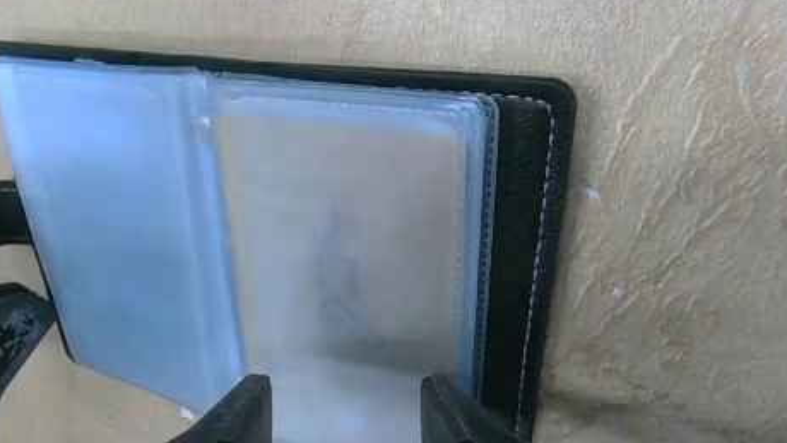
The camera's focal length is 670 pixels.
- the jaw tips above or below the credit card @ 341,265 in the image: below
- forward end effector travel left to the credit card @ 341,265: 2 cm
